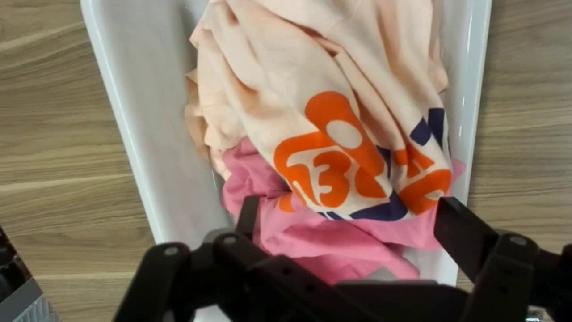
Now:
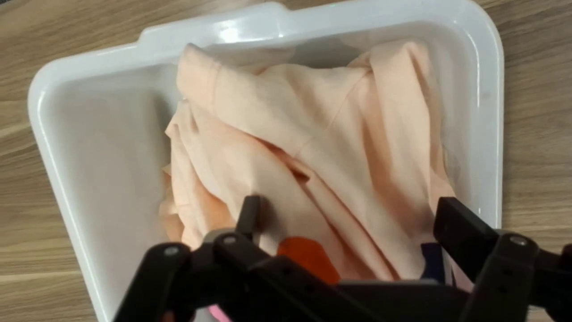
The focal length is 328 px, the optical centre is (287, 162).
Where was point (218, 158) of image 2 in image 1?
[262, 41]
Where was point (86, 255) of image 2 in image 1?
[133, 139]
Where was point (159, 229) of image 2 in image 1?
[183, 131]
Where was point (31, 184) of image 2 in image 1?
[55, 92]
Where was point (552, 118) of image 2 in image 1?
[528, 31]
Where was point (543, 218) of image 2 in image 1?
[511, 120]
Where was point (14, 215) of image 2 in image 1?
[37, 123]
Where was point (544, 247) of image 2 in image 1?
[509, 144]
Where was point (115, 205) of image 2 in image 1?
[152, 101]
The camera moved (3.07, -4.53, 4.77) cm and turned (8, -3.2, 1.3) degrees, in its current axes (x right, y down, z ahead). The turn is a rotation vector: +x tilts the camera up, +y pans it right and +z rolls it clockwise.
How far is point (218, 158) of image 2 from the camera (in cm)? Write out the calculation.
Match in image 1: (262, 41)
Lens distortion: small
With the camera's turn undone = (262, 41) rotated by (-8, 3.2, -1.3) degrees = (279, 91)
Shift in y = 91 - 158 = -67 px
Pixels from centre = 91 - 162 = -71 px
Depth = (focal length × move down - pixels from centre × move ahead) / shift = (328 × (-4.53) - (-71) × 4.77) / (-67) = (-1485.84 - (-338.67)) / (-67) = -1147.17 / (-67) = 17.1 cm
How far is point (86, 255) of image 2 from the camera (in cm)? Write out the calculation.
Match in image 1: (133, 139)
Lens distortion: small
With the camera's turn undone = (133, 139) rotated by (-8, 3.2, -1.3) degrees = (155, 188)
Shift in x = 155 - 86 = 69 px
Pixels from centre = 155 - 287 = -132 px
Depth = (focal length × move right - pixels from centre × move ahead) / shift = (328 × 3.07 - (-132) × 4.77) / 69 = (1006.96 - (-629.64)) / 69 = 1636.6 / 69 = 23.7 cm
